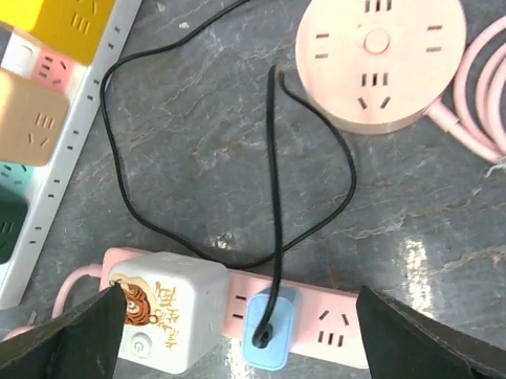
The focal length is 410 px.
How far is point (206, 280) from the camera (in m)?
0.227
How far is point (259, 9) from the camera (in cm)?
29.6
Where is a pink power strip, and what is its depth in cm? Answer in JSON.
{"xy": [328, 333], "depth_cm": 26.2}
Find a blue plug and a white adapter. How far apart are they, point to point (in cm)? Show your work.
Blue plug: pixel (272, 358), depth ≈ 22.9 cm
White adapter: pixel (175, 293), depth ≈ 22.1 cm
Offset in the image plane ≈ 6.5 cm
Depth offset = 22.9 − 22.1 = 0.8 cm
Straight-line distance = √(offset in the image plane² + depth offset²) = √(6.5² + 0.8²) = 6.5 cm
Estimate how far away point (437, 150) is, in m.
0.269
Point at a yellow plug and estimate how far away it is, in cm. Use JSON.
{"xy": [65, 19], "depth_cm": 25.9}
